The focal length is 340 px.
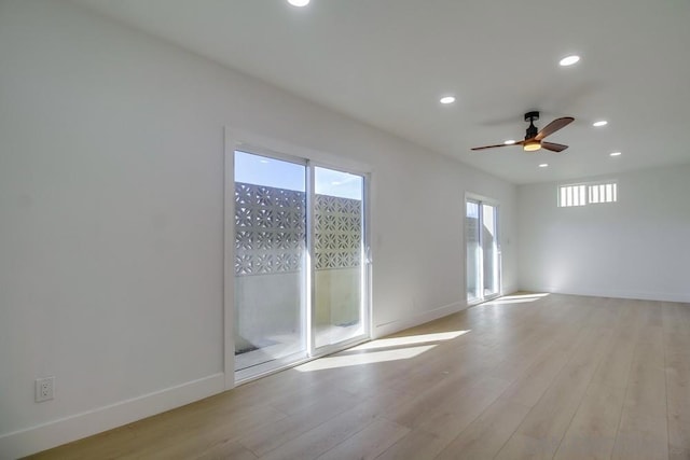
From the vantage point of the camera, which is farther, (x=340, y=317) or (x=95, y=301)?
(x=340, y=317)

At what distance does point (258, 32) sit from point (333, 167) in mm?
1669

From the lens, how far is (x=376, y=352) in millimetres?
3783

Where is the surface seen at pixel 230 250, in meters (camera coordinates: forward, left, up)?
(2.84, 0.96, -0.17)

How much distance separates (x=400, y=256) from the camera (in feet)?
15.6

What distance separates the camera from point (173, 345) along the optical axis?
2510 mm

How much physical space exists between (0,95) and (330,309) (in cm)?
311

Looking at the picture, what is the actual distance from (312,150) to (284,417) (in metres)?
2.44

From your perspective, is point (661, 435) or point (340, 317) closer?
point (661, 435)

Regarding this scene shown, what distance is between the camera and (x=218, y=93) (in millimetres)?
2811

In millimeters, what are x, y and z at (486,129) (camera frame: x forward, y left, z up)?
(4434, -1852, 1310)

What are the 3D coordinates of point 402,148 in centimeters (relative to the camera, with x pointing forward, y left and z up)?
(487, -83, 118)

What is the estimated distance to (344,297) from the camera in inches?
160

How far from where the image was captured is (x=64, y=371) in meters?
2.05

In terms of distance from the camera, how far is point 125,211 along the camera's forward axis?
230 cm

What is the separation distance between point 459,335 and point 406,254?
1.27 meters

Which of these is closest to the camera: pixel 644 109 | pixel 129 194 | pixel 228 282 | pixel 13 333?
pixel 13 333

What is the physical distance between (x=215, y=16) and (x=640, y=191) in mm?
8426

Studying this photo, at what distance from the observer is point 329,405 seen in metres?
2.55

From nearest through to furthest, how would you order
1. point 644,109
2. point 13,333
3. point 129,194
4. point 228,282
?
point 13,333
point 129,194
point 228,282
point 644,109

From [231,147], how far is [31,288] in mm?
1622

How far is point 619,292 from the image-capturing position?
7207 mm
